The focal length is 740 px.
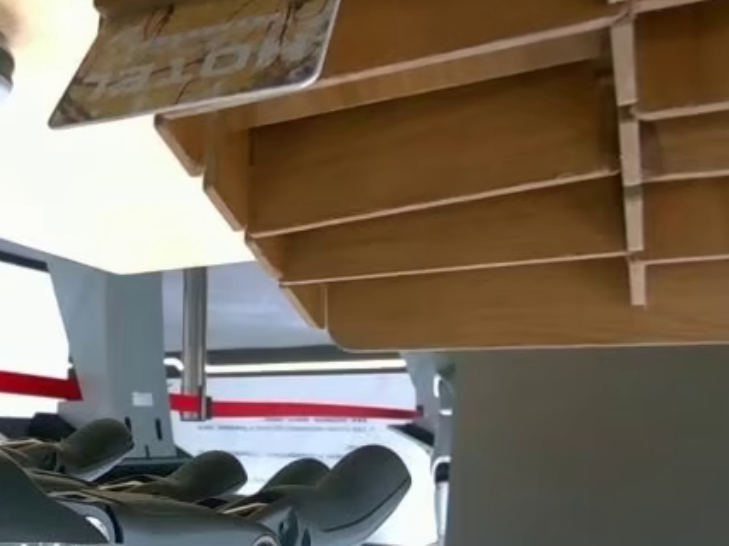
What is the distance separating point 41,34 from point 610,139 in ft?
0.785

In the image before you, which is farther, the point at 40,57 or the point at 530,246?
the point at 40,57

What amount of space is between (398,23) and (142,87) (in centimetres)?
5.9

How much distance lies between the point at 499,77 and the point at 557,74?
13 millimetres

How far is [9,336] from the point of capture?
11.794ft

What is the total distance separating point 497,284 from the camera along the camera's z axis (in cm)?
23.9

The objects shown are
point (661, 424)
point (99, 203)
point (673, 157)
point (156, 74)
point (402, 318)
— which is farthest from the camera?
point (99, 203)

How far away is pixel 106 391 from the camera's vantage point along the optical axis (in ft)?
4.775

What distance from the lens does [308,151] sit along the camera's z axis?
21.2cm

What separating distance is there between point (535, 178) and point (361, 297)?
8.3 centimetres

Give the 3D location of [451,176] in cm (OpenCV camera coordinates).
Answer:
(2.1, -2.4, 19.5)

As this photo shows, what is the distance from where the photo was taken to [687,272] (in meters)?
0.224

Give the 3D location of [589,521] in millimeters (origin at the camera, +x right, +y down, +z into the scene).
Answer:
(91, 104, 323)

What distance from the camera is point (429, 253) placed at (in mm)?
220

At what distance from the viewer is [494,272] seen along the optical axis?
240 mm

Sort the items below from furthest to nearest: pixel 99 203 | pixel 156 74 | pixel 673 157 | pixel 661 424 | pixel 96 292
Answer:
1. pixel 96 292
2. pixel 99 203
3. pixel 661 424
4. pixel 673 157
5. pixel 156 74

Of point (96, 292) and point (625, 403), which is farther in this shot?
point (96, 292)

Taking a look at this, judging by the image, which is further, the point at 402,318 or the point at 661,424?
the point at 661,424

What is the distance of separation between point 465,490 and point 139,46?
26.7cm

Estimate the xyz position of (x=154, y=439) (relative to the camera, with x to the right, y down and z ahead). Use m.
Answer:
(-0.454, 0.362, 1.532)

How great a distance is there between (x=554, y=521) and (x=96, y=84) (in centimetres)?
27.3

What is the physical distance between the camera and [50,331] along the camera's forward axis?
3826 millimetres

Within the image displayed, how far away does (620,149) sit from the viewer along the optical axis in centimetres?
18.1
